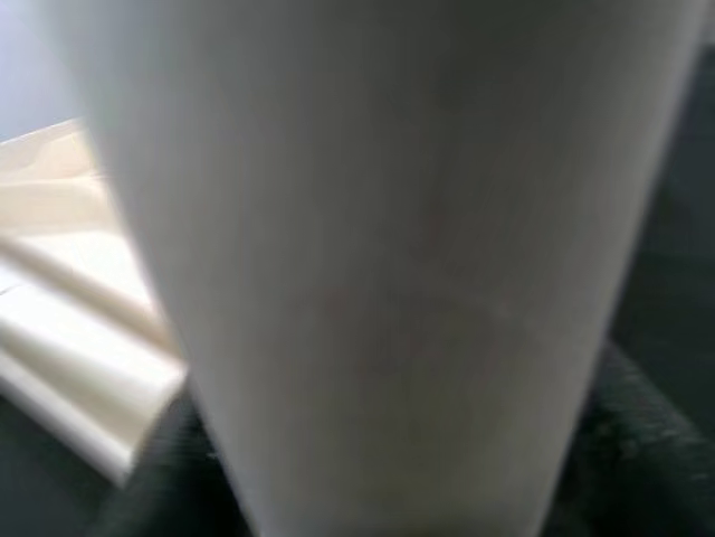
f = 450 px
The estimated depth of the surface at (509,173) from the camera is 4.5 cm.
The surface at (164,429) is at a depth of 6.6 cm.
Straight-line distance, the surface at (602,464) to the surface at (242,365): 5.2 cm.
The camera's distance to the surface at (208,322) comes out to 6.0 cm.
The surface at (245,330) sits 5.7 cm from the camera.
